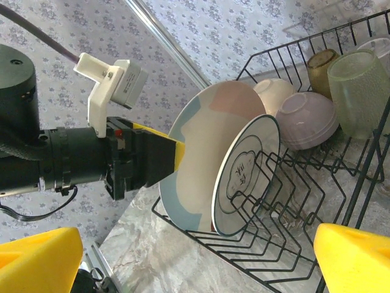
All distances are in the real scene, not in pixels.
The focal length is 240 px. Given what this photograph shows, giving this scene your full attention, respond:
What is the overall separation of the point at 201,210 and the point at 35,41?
69.4 centimetres

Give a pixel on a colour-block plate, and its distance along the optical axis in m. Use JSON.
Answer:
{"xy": [207, 140], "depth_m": 0.350}

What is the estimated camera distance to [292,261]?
0.35 meters

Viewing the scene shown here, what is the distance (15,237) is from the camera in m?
0.68

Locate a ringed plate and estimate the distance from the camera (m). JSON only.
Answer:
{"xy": [244, 176], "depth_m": 0.393}

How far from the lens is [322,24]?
0.56 m

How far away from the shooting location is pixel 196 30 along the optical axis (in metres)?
0.80

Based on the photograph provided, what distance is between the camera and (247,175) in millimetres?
399

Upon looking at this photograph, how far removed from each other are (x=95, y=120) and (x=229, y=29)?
624mm

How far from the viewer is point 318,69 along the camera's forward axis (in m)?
0.42

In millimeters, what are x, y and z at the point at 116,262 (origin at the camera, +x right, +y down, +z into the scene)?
(-216, 314, 639)

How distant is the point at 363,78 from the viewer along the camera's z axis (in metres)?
0.30

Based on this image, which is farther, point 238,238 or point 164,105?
point 164,105

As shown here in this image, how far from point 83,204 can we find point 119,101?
2.176ft

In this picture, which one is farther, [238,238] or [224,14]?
[224,14]

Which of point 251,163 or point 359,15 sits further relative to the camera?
point 359,15

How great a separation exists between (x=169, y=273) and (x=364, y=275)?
0.49 meters

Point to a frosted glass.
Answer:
(359,91)

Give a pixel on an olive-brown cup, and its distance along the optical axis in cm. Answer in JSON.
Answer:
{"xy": [320, 67], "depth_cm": 42.2}

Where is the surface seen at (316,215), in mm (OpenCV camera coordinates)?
(185, 105, 362)

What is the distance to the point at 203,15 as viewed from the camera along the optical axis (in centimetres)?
72.8
